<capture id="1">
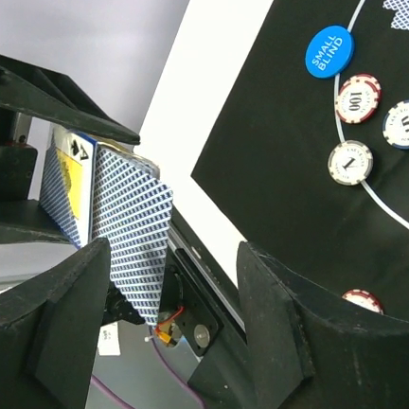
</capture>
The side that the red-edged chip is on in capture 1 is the right.
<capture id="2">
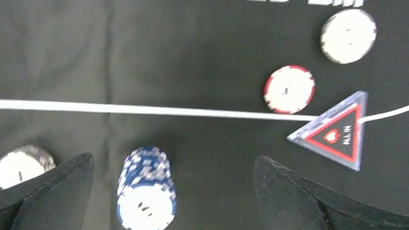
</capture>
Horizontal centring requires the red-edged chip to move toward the left.
